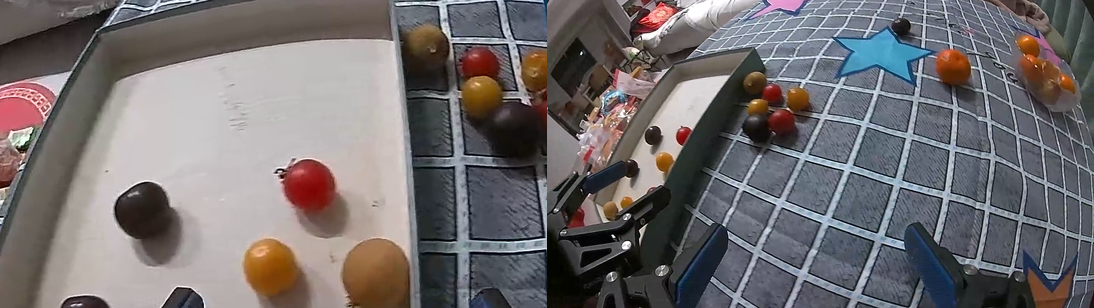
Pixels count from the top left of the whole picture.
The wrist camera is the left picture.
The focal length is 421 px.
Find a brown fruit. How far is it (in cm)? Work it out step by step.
Pixel: (374, 274)
Endpoints: (341, 275), (408, 272)
Apparent span = sqrt((408 - 341)**2 + (275 - 272)**2) = 67 px
True span ~ 2.4 cm
Distance from the camera = focal length * true span / apparent span = 421 * 2.4 / 67 = 15.1 cm
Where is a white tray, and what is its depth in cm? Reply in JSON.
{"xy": [230, 97], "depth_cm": 23.5}
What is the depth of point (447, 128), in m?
0.202
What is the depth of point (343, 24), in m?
0.246
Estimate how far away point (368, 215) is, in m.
0.181
